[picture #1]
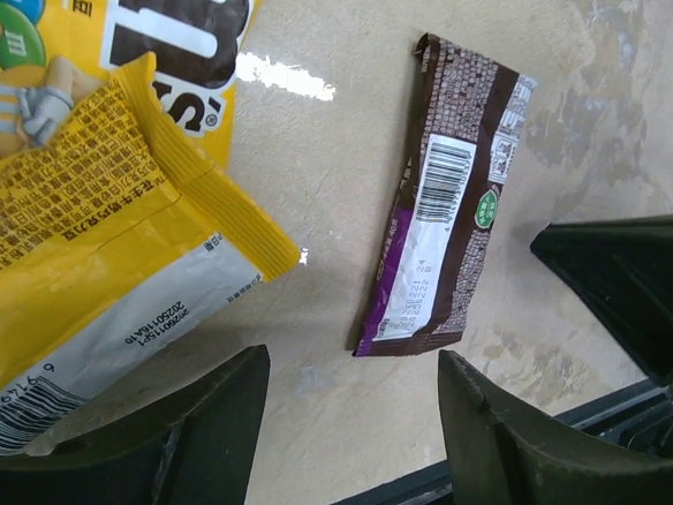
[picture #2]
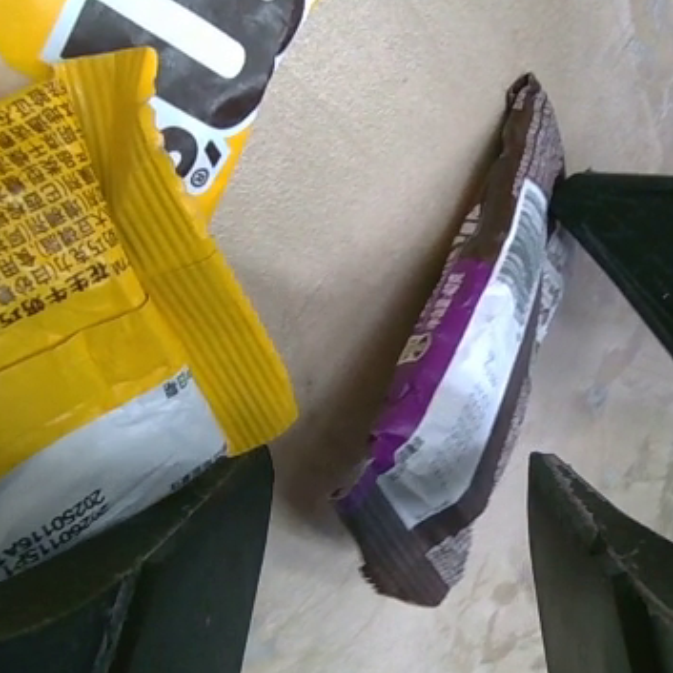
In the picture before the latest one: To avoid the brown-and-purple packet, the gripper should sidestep left.
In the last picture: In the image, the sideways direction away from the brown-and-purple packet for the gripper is left.
